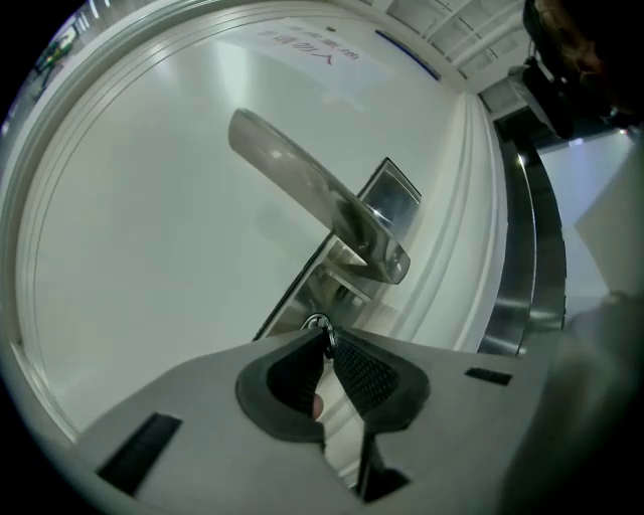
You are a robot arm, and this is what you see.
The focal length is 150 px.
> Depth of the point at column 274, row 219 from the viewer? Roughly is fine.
Estimated at 0.12 m.
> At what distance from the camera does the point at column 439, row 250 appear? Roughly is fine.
0.14 m, roughly.
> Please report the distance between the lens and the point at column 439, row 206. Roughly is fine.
0.16 m.
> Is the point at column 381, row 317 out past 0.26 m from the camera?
no
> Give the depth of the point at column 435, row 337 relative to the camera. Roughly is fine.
Approximately 0.12 m.
